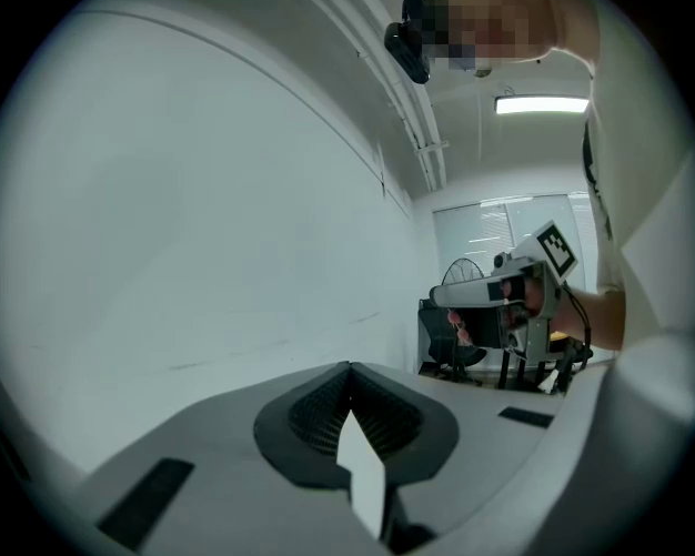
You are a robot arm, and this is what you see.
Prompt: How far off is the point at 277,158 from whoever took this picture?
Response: Approximately 45 cm

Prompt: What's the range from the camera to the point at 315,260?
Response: Approximately 59 cm

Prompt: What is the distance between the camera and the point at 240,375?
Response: Approximately 33 cm

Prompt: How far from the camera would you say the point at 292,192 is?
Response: Approximately 51 cm

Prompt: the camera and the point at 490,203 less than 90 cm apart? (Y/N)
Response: N

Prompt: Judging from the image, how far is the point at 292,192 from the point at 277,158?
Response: Approximately 13 cm

